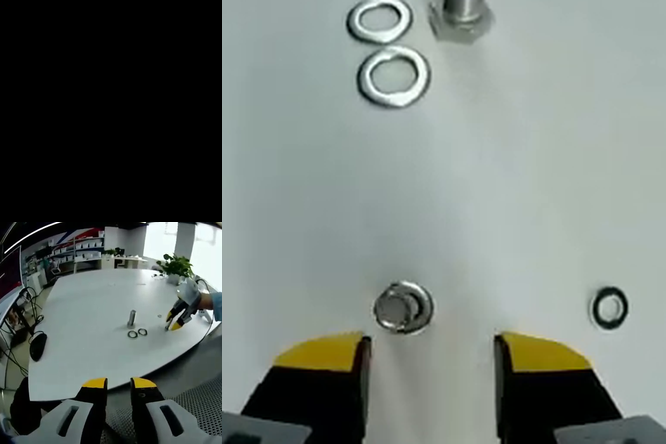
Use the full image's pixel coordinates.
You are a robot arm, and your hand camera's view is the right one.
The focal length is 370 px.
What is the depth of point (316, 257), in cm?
14.6
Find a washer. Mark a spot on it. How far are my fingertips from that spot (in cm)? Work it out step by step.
Where the fingertips would meet: pixel (448, 328), depth ≈ 12.8 cm
Washer: pixel (401, 307), depth ≈ 13.8 cm
Forward = object depth - fingertip depth = 13.8 - 12.8 = 1.0 cm
Right of the fingertips ≈ -1.8 cm
Down from the fingertips ≈ -0.5 cm
Distance = √(forward² + right² + down²) = √(1.0² + (-1.8)² + (-0.5)²) = 2.1 cm
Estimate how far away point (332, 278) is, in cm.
14.3
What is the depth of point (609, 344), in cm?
13.0
